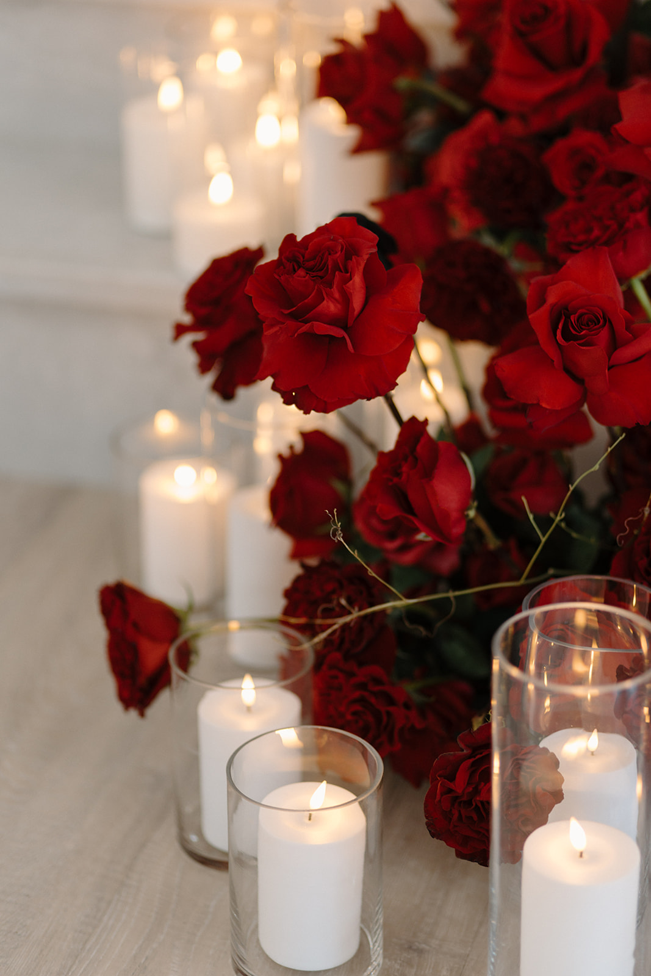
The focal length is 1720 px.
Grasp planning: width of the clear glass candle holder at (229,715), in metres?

Approx. 0.097 m

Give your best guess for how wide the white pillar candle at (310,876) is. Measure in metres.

Approx. 0.064 m

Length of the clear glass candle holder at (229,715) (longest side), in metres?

Approx. 0.166 m

